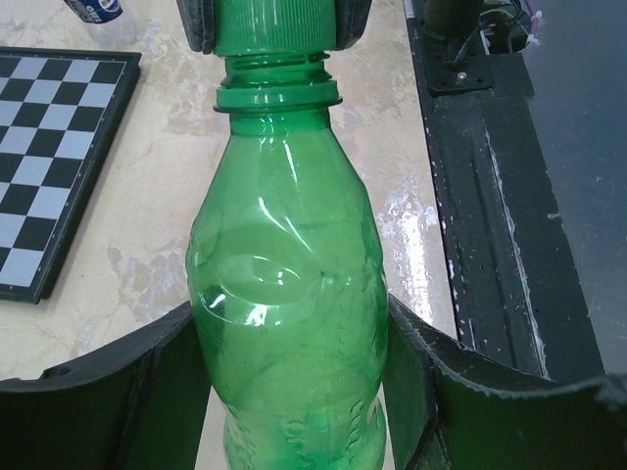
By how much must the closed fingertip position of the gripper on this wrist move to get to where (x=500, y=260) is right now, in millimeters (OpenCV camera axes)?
(175, -3, 202)

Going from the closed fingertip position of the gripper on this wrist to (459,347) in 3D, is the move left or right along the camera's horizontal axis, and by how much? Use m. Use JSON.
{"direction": "right", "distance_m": 0.043}

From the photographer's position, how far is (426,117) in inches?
16.62

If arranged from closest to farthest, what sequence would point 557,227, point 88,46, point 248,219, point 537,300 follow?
point 248,219
point 537,300
point 557,227
point 88,46

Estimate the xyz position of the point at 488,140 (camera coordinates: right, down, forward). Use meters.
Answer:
(0.178, -0.103, 0.400)

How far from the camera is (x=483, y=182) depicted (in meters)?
0.382

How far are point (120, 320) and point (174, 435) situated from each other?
1.009 feet

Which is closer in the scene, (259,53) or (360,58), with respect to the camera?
(259,53)

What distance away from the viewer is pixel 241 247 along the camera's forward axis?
93mm

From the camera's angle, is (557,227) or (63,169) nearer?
(557,227)

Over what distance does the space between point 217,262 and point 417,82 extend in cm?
41.8

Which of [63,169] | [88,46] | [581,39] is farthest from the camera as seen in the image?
[88,46]

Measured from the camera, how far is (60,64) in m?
0.470

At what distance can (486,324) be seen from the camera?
332 mm

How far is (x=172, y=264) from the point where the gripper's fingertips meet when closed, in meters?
0.268

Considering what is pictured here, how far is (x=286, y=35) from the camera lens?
0.081 metres

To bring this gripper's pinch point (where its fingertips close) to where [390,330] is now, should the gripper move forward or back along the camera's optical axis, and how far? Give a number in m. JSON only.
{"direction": "back", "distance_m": 0.036}

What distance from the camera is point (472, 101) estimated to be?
1.380 feet

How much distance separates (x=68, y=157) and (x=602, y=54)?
2.003 feet

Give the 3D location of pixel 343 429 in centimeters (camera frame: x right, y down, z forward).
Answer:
(0.7, 5.6, 11.0)

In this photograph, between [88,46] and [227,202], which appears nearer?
[227,202]

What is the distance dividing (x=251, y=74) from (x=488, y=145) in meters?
0.372

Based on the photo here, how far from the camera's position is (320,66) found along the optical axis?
0.090m

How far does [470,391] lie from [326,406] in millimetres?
53

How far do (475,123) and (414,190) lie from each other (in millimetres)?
104

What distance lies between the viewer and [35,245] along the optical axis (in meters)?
0.375

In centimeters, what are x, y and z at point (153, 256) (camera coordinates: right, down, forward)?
(-16.8, 1.8, 38.4)
